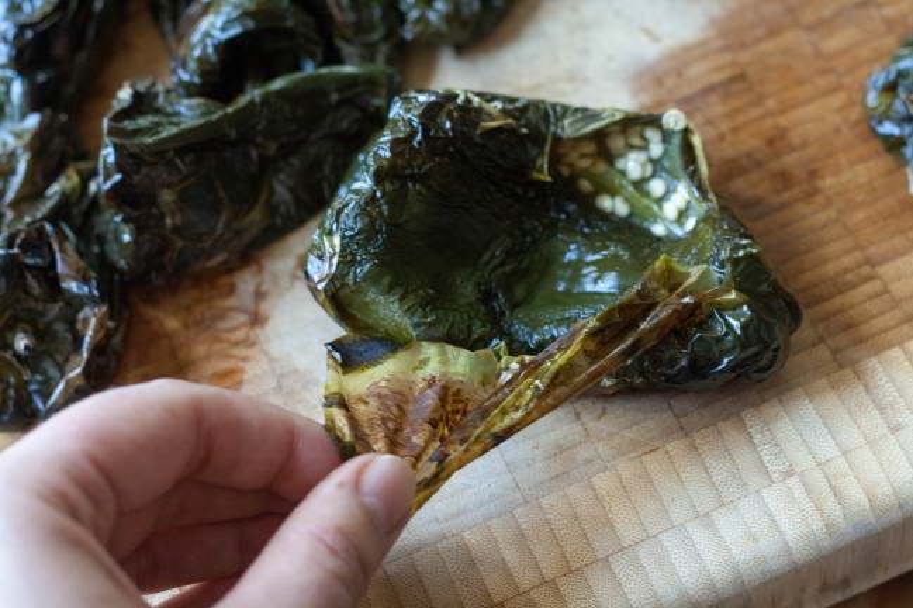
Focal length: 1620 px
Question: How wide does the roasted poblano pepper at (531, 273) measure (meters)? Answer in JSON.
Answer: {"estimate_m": 0.071}

